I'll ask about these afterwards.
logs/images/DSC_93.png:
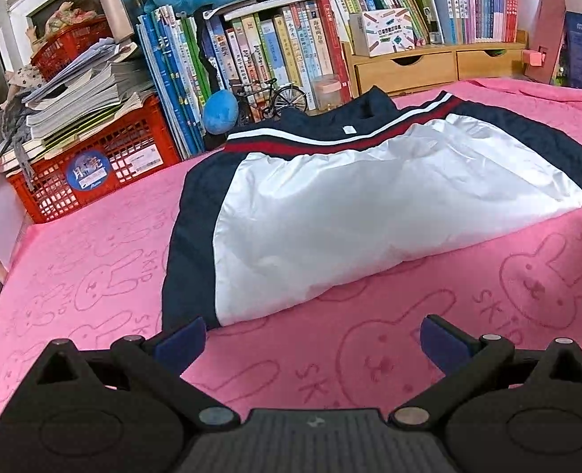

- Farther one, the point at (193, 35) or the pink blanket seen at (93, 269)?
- The point at (193, 35)
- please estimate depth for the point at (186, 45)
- Approximately 495 mm
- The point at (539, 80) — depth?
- Approximately 517 mm
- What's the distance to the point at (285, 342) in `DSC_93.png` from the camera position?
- Approximately 225 mm
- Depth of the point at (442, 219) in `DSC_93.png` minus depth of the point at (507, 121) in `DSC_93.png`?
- Approximately -96 mm
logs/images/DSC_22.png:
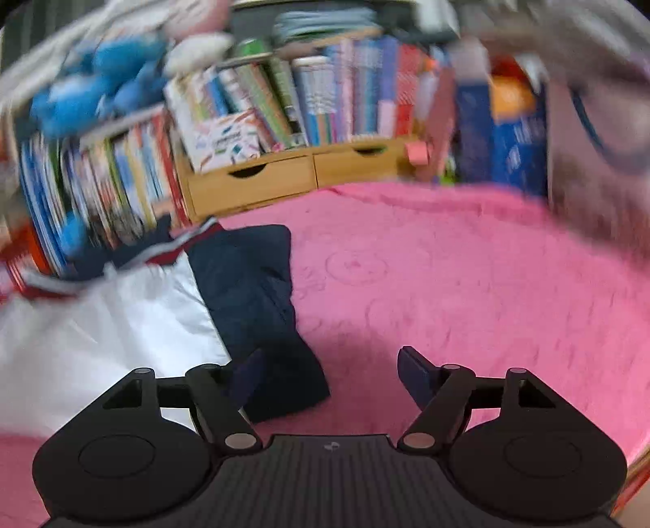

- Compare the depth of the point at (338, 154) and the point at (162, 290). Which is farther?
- The point at (338, 154)
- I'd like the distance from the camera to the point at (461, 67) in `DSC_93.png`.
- Approximately 582 mm
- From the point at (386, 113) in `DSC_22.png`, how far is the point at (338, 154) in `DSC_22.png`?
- Approximately 153 mm
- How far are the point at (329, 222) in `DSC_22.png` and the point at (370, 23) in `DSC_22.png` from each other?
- Approximately 496 mm
